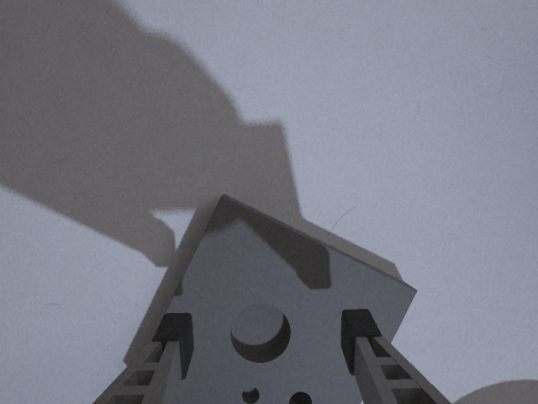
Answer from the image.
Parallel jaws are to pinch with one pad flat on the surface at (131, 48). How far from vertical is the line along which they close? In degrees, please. 0
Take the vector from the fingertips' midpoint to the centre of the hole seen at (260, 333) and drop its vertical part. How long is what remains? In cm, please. 1.0
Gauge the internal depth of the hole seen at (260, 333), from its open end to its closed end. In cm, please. 0.8
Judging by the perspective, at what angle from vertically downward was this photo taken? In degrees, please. 4
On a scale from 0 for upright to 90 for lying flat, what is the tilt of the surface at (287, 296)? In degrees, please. 90
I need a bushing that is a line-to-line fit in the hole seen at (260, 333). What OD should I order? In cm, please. 2.3
